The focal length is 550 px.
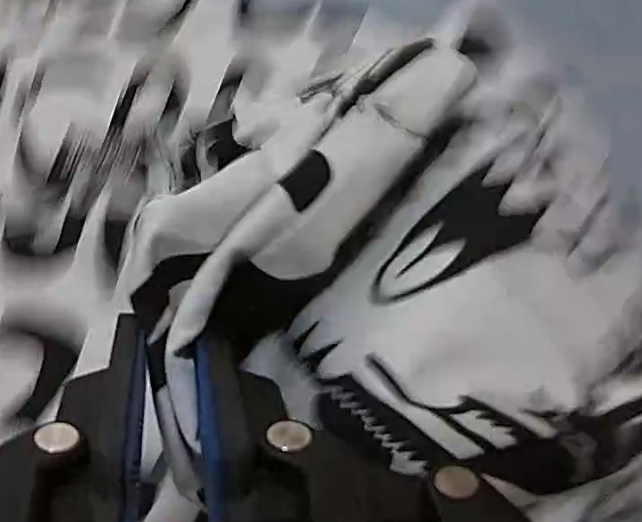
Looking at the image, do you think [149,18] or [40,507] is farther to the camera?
[149,18]

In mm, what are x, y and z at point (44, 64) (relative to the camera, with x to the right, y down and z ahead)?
(-161, -117, 282)

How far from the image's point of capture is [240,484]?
0.249ft

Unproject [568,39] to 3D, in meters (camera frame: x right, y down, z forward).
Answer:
(0.171, -0.132, 0.315)

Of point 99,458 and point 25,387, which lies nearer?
point 99,458

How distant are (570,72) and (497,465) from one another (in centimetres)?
24.1

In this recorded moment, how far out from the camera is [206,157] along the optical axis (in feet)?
0.797

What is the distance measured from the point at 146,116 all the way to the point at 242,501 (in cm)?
23.4

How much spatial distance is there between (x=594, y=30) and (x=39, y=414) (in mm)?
393

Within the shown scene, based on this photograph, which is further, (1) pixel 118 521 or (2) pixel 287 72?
(2) pixel 287 72

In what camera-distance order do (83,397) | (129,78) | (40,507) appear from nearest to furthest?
1. (40,507)
2. (83,397)
3. (129,78)

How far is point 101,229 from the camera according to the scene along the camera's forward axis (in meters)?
0.223

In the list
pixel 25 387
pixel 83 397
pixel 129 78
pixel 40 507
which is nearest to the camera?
pixel 40 507

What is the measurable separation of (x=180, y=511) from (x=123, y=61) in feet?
0.791

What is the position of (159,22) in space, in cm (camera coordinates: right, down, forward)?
(-9.4, -14.5, 30.1)

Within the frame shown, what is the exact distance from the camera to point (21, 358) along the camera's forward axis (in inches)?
7.62

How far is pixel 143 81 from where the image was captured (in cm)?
27.8

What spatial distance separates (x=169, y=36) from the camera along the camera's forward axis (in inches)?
11.69

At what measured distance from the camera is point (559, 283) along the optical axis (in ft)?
0.631

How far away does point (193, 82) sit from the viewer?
28.0cm

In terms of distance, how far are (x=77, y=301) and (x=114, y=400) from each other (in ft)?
0.441

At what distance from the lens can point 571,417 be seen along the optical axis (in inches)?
6.24

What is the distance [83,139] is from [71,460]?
22.1 centimetres
